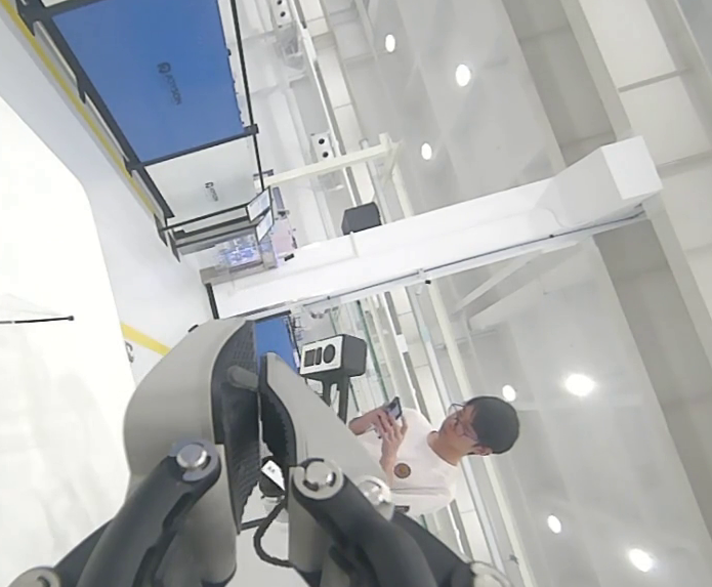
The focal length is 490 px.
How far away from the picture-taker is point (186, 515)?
3.02 inches

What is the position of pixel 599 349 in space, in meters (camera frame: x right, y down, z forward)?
(1.636, 0.409, 3.586)

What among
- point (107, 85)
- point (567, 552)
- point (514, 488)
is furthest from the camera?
point (514, 488)

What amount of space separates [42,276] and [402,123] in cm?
489.8

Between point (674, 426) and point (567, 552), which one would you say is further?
point (567, 552)

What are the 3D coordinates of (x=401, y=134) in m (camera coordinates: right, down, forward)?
(0.407, -1.558, 5.073)

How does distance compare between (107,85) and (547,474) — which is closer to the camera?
(107,85)

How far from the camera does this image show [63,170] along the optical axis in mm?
596

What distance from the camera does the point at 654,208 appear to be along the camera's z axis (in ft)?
9.533

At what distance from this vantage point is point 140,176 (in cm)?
325.8

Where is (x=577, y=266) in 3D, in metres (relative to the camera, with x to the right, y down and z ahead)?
(1.494, -0.160, 3.670)

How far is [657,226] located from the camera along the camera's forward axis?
2888mm

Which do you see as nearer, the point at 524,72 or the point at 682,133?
the point at 682,133

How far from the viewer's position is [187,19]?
7.636ft

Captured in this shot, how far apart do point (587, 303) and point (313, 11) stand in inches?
154.02

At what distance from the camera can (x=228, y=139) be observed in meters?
3.286

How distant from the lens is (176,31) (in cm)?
235.6

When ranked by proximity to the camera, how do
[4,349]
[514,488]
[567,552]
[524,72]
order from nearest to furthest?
[4,349]
[524,72]
[567,552]
[514,488]

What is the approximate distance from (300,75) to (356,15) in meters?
0.944

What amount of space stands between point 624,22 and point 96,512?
350.2cm

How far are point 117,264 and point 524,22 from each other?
3.107m

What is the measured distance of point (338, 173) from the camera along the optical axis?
4956mm

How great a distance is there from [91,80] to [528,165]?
2.899 m
